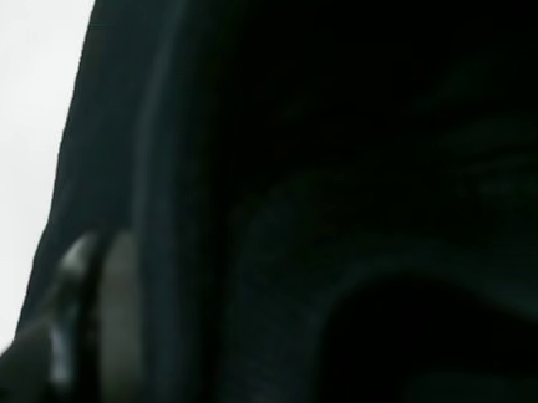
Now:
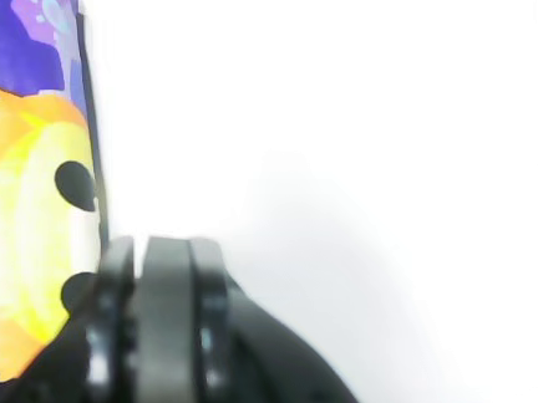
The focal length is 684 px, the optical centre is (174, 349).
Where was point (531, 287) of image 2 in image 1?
out of view
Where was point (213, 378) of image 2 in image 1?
moved
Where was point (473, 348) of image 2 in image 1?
out of view
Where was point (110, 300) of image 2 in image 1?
on the gripper
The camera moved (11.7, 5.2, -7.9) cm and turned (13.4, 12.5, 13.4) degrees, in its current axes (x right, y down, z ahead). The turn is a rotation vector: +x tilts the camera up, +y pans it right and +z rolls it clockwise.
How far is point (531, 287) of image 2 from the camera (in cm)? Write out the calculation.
Same point in image 1: out of view, so can't triangulate
Estimated depth ≈ 16.9 cm
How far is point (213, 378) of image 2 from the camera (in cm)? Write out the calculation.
Same point in image 1: it moved, so can't triangulate
Estimated depth ≈ 9.2 cm
